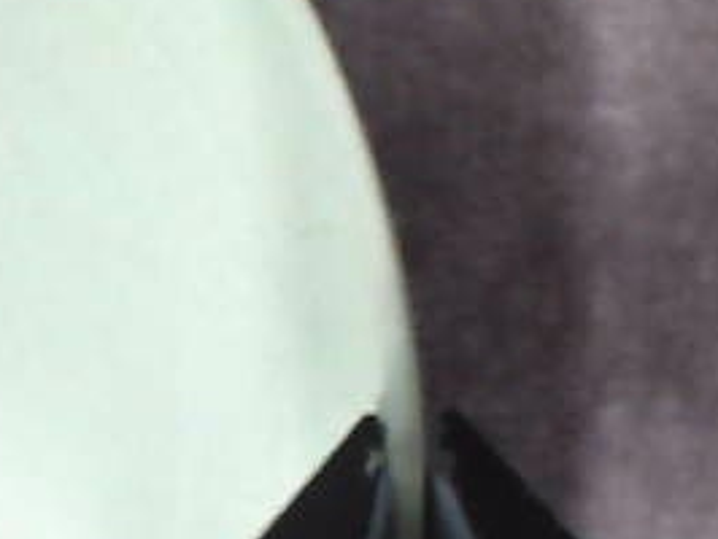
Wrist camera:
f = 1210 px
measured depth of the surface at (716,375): 14.2 cm
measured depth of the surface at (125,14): 15.9 cm
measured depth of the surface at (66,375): 17.0 cm
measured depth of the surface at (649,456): 14.5 cm
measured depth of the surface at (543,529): 10.3 cm
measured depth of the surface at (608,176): 14.5 cm
